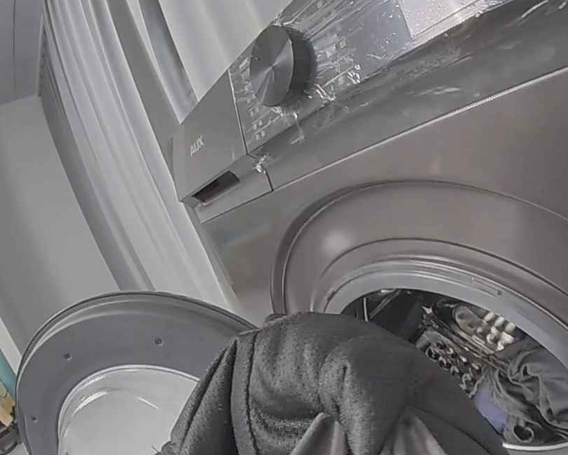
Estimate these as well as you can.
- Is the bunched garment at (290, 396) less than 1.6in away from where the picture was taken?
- no
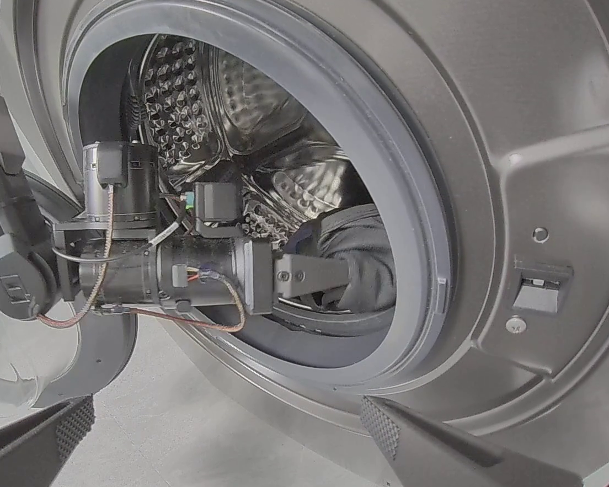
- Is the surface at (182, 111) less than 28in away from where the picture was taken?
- yes
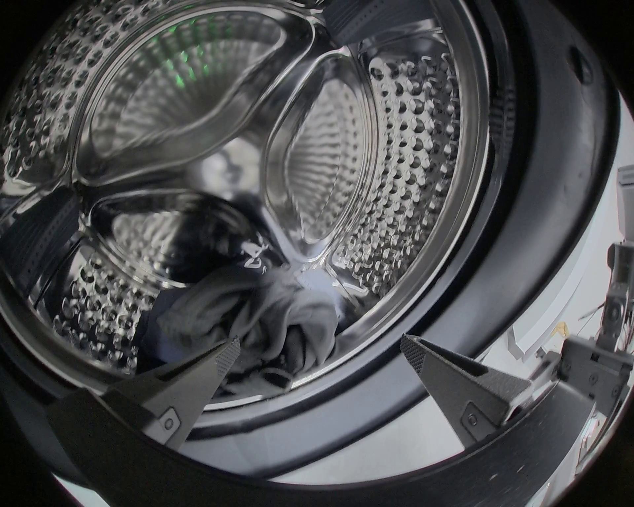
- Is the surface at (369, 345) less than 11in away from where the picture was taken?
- yes
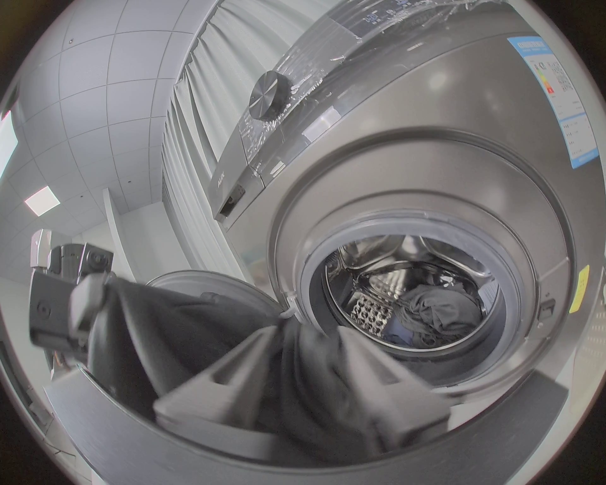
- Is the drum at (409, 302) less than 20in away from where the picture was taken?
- yes
